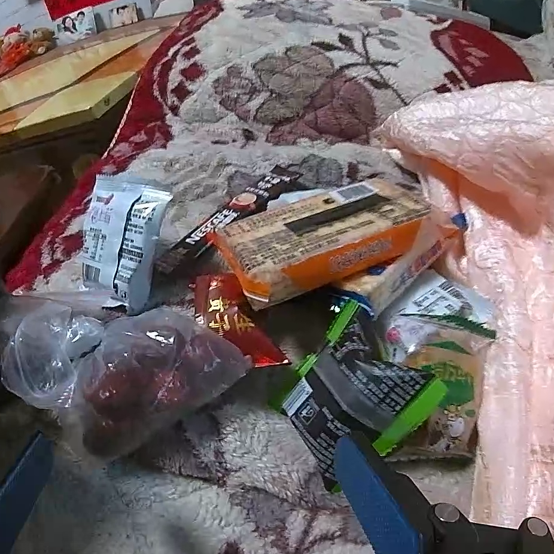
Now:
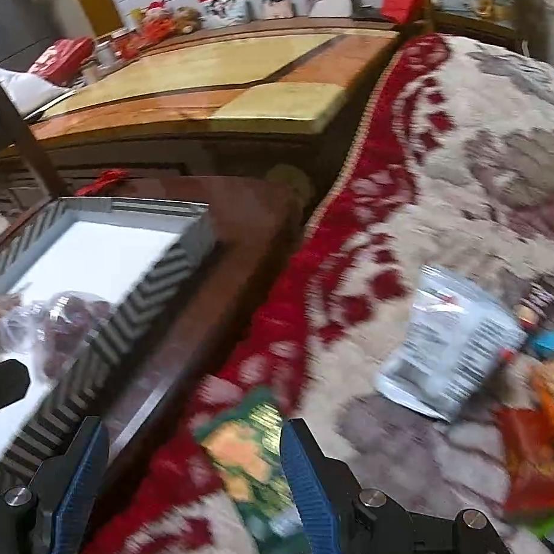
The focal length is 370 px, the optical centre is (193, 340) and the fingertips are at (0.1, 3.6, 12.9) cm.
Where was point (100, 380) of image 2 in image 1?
out of view
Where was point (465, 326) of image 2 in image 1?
[118, 214]
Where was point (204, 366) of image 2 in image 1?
out of view
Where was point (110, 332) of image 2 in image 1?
out of view
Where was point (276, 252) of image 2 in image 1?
[35, 222]
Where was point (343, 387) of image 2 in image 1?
[51, 305]
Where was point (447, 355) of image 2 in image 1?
[109, 244]
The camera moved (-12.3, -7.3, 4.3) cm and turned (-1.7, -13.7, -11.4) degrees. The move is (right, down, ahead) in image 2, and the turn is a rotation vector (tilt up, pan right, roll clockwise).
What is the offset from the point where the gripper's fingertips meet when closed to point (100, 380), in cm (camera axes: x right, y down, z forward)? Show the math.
In image 1: out of view, so can't triangulate
Depth by eye ≈ 25.0 cm
Right of the camera ≈ -6.4 cm
Down from the camera ≈ 2.8 cm
Offset = (right, down, depth) - fingertips = (-6.4, 2.8, 25.0) - (0.1, 3.6, 12.9) = (-6.5, -0.8, 12.1) cm
Would closing now pinch that exact spot? no
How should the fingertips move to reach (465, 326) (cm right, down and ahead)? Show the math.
In image 1: (118, 214)
Lens distortion: too large to triangulate
Depth by eye ≈ 15.7 cm
Right of the camera ≈ 14.4 cm
Down from the camera ≈ -0.7 cm
Offset = (right, down, depth) - fingertips = (14.4, -0.7, 15.7) - (0.1, 3.6, 12.9) = (14.3, -4.3, 2.8) cm
Would closing now pinch that exact spot? no
